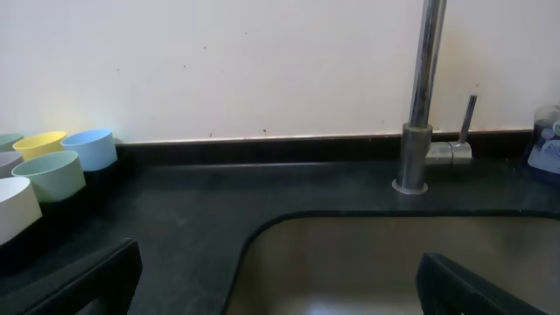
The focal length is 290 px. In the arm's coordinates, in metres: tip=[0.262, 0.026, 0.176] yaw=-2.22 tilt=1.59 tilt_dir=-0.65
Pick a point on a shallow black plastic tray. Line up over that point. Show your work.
Shallow black plastic tray: at (39, 239)
Where the gripper would land: below the image
Error right in the image ≈ -0.315 m
Error up in the image ≈ 0.187 m
Image right, in the arm's axes = (cos(yaw), sin(yaw)) = (cos(-2.22), sin(-2.22)) = (-0.605, -0.797)
Image up, in the arm's axes = (-sin(yaw), cos(yaw)) = (0.797, -0.605)
Move = error right * image right + error up * image up = -0.315 * (-0.605, -0.797) + 0.187 * (0.797, -0.605) = (0.340, 0.138) m
Target = tip + move = (0.262, 0.026) + (0.340, 0.138) = (0.602, 0.164) m
Length of the move = sqrt(0.340^2 + 0.138^2) = 0.367 m
Lined up to begin with (within 0.02 m)? 0.367 >= 0.02, so no
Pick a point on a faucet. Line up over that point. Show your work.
Faucet: at (423, 152)
Where the gripper would land: below the image
Error right in the image ≈ 0.174 m
Error up in the image ≈ 0.268 m
Image right, in the arm's axes = (cos(yaw), sin(yaw)) = (cos(-2.22), sin(-2.22)) = (-0.605, -0.797)
Image up, in the arm's axes = (-sin(yaw), cos(yaw)) = (0.797, -0.605)
Move = error right * image right + error up * image up = 0.174 * (-0.605, -0.797) + 0.268 * (0.797, -0.605) = (0.108, -0.301) m
Target = tip + move = (0.262, 0.026) + (0.108, -0.301) = (0.370, -0.275) m
Length of the move = sqrt(0.108^2 + (-0.301)^2) = 0.320 m
Lined up to begin with (within 0.02 m)? 0.320 >= 0.02, so no
